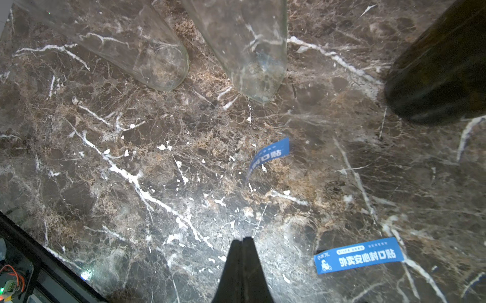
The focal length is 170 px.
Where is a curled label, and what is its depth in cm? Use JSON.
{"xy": [267, 155], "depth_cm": 20.1}
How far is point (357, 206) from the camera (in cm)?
17.4
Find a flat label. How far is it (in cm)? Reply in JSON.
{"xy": [359, 255], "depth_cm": 17.0}
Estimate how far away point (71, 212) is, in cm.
27.3
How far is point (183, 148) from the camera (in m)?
0.232
